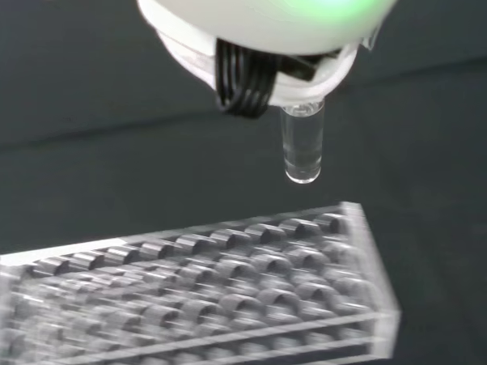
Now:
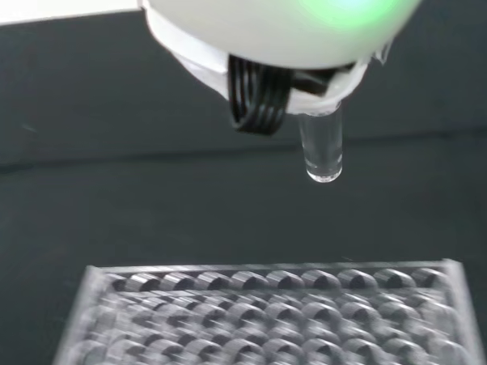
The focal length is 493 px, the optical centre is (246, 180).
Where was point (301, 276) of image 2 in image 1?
[211, 237]
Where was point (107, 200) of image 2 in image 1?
[16, 189]
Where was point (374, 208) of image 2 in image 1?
[283, 165]
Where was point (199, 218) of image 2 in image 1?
[112, 195]
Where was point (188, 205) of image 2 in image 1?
[101, 185]
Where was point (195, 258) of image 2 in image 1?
[110, 235]
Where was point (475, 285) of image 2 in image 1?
[376, 224]
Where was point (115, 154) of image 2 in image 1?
[21, 142]
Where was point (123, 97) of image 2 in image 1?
[26, 83]
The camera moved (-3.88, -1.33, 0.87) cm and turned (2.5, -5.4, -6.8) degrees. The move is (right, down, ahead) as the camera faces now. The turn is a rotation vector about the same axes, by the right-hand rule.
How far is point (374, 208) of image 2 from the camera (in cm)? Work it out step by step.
Same point in image 1: (283, 165)
Lens distortion: small
With the camera's turn undone = (283, 165) rotated by (-2.5, 5.4, 6.8) degrees = (330, 194)
Parallax in x = 330 − 374 = -44 px
Pixels from centre = 330 − 246 = 84 px
Depth = (focal length × move right − pixels from centre × move ahead) ÷ parallax = (493 × (-3.88) − 84 × 0.87) ÷ (-44) = (-1912.84 − 73.08) ÷ (-44) = -1985.92 ÷ (-44) = 45.1 cm
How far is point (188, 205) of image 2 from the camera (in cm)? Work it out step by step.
Same point in image 1: (101, 185)
Lens distortion: small
With the camera's turn undone = (101, 185) rotated by (-2.5, 5.4, 6.8) degrees = (149, 192)
Parallax in x = 149 − 188 = -39 px
Pixels from centre = 149 − 246 = -97 px
Depth = (focal length × move right − pixels from centre × move ahead) ÷ parallax = (493 × (-3.88) − (-97) × 0.87) ÷ (-39) = (-1912.84 − (-84.39)) ÷ (-39) = -1828.45 ÷ (-39) = 46.9 cm
